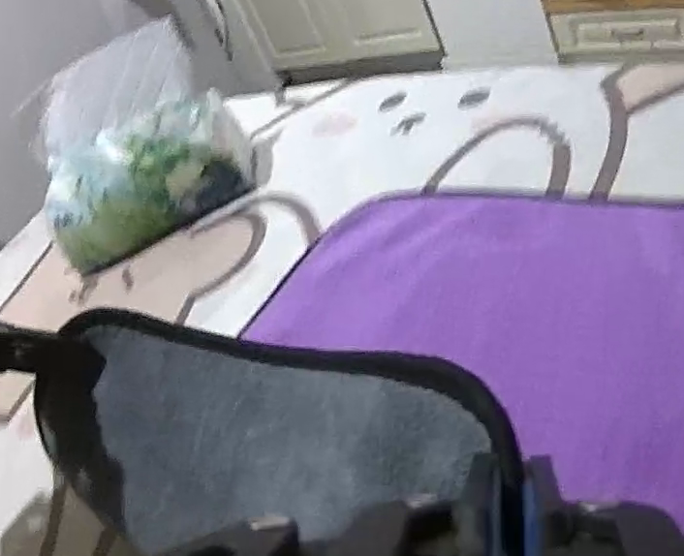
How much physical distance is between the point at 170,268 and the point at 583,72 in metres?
0.35

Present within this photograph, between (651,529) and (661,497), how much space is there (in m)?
0.17

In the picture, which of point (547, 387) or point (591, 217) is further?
point (591, 217)

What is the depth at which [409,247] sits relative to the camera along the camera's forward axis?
41.8cm

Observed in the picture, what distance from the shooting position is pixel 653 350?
0.28 meters

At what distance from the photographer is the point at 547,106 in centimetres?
48.8

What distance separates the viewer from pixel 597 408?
0.28m

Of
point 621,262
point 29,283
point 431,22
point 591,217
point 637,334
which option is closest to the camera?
point 637,334

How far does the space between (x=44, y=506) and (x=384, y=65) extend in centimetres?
251.0

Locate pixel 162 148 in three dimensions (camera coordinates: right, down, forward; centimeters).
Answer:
(-14.6, -10.2, 56.0)

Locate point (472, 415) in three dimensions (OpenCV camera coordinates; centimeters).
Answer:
(2.9, 3.1, 16.0)

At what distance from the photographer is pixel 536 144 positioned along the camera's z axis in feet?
1.50

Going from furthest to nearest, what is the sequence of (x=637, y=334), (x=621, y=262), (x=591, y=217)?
(x=591, y=217)
(x=621, y=262)
(x=637, y=334)

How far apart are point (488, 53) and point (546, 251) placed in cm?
214.8

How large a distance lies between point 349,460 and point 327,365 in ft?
0.09

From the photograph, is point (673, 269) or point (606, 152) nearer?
point (673, 269)

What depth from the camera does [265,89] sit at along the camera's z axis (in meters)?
3.14

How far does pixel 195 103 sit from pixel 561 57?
1.87 metres

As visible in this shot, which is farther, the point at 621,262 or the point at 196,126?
the point at 196,126

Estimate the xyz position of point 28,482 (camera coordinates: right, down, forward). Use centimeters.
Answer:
(-21.0, 12.7, 42.6)

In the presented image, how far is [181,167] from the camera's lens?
0.56 metres

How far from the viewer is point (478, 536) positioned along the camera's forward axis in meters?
0.10

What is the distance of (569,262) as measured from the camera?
13.69 inches
